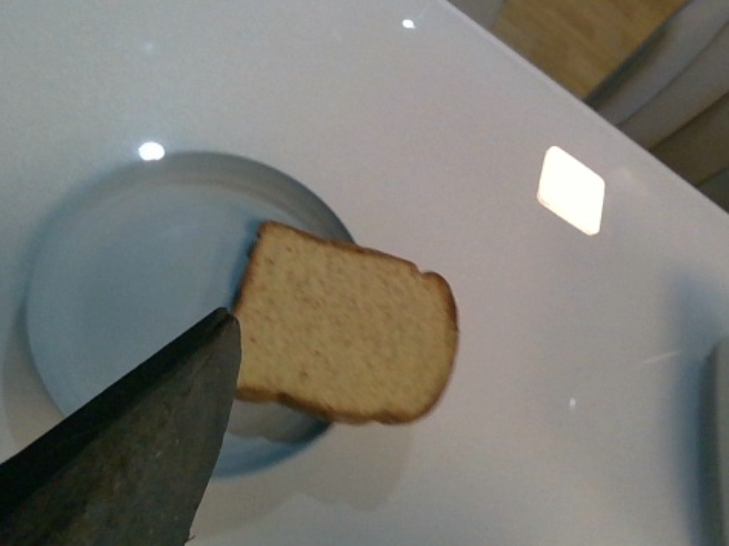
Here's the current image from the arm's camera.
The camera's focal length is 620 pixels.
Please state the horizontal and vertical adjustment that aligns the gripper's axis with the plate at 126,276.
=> left by 18 cm, then down by 14 cm
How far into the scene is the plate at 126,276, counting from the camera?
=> 35 cm
